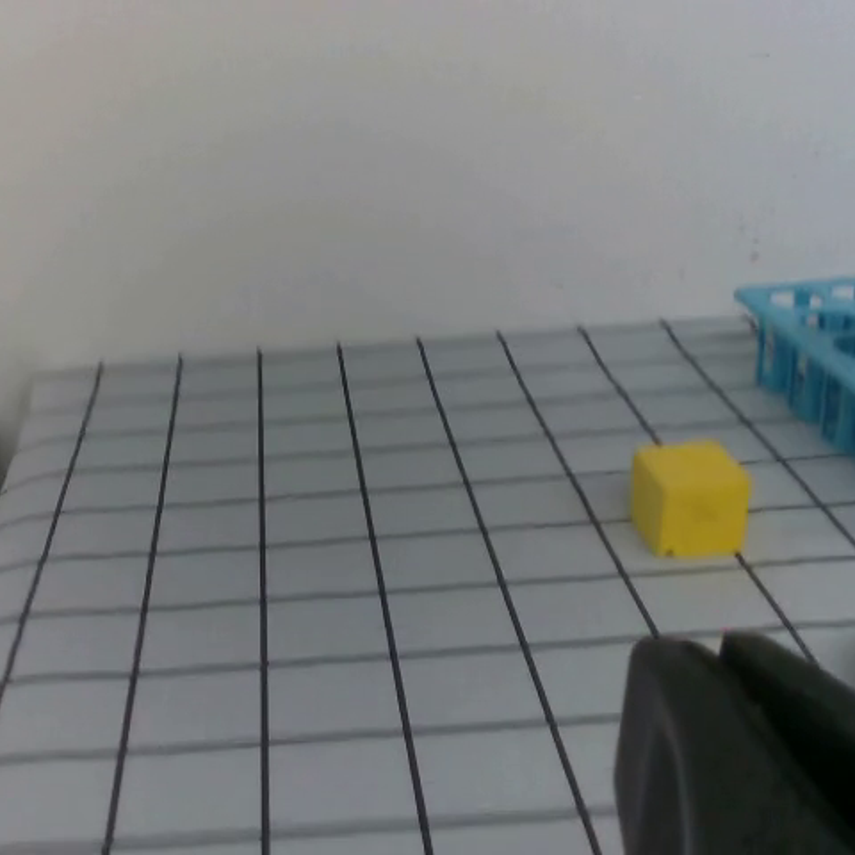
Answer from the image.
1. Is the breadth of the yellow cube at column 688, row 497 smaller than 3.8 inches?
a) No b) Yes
b
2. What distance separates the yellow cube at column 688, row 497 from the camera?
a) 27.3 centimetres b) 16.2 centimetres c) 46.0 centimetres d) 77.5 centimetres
c
